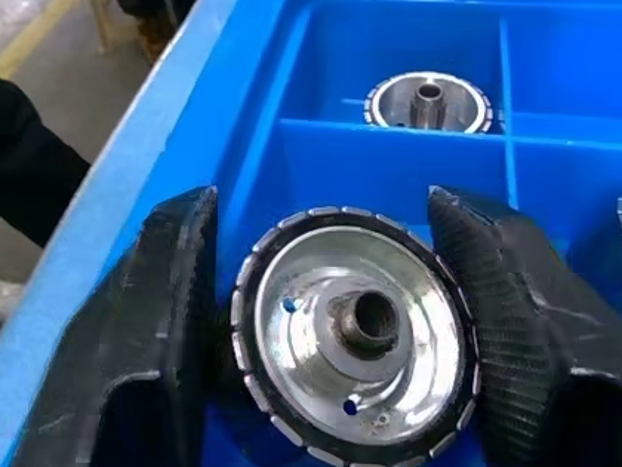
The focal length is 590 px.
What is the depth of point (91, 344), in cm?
6.3
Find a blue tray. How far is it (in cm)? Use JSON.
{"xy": [547, 46], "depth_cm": 16.4}
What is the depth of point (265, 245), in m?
0.09
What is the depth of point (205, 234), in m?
0.08
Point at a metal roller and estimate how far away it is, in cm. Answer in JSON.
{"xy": [351, 340], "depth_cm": 7.8}
